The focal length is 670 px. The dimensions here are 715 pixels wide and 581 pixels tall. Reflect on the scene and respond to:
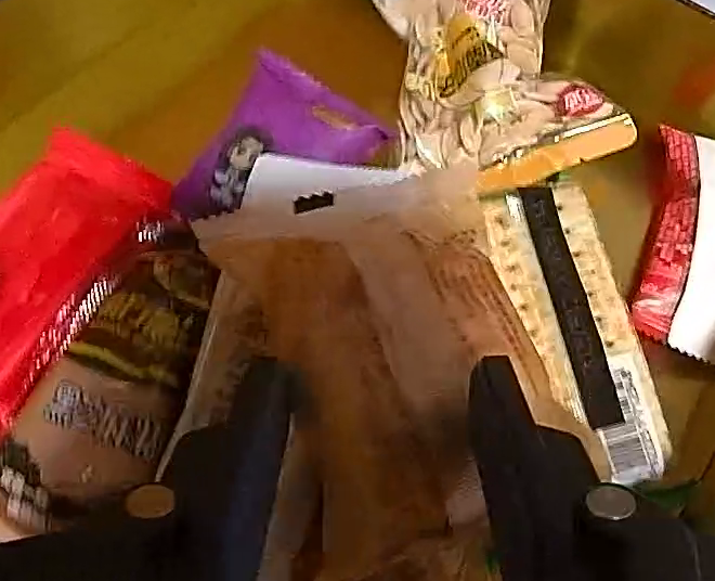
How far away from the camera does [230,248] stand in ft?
0.501

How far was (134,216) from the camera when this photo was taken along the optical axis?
20.1 cm

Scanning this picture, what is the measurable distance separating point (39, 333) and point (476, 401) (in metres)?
0.129

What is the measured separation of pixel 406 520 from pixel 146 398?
0.069 m

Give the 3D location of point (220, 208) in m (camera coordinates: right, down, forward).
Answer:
(-0.040, -0.023, 0.189)

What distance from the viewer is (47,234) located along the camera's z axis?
0.197 m

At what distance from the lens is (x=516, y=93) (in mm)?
197

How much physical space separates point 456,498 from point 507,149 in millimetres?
113

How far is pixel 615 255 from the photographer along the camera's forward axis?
20.3 centimetres

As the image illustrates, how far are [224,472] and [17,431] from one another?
0.096 metres

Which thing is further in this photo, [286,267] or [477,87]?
[477,87]

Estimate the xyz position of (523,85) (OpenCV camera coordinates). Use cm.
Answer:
(5.2, -6.3, 19.7)

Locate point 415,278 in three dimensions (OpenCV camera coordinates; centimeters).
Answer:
(1.2, -0.3, 14.1)

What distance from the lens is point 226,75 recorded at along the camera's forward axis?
253mm

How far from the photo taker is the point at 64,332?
0.177 meters

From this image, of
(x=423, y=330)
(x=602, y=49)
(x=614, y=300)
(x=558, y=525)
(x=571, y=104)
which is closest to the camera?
(x=558, y=525)

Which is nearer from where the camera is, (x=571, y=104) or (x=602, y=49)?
(x=571, y=104)

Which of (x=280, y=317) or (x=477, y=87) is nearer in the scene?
(x=280, y=317)

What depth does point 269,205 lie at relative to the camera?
0.525 ft

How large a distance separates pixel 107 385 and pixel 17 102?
15.3cm

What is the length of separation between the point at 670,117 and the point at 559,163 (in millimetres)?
66

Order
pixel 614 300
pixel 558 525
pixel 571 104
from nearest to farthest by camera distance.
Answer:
pixel 558 525, pixel 614 300, pixel 571 104

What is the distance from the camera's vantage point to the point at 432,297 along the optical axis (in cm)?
13.9
